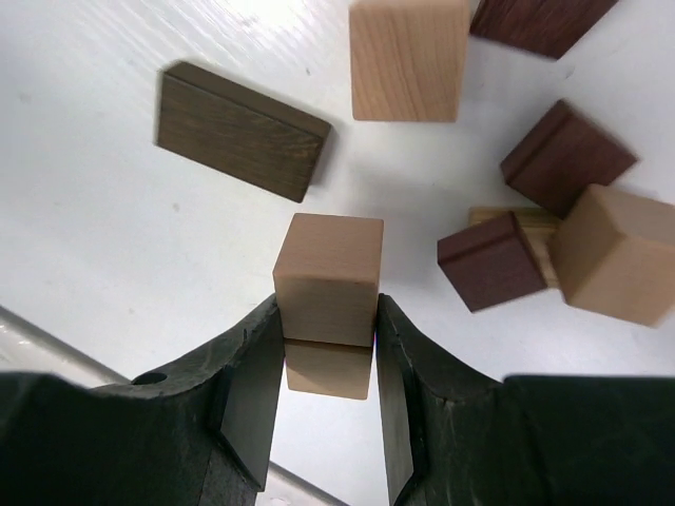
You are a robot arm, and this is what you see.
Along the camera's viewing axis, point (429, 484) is 6.1 cm out.
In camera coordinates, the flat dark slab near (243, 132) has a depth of 14.5 cm.
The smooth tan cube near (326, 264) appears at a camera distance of 11.9 cm.
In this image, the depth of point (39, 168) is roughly 18.8 cm.
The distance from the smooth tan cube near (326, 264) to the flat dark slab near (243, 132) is 6.0 cm.
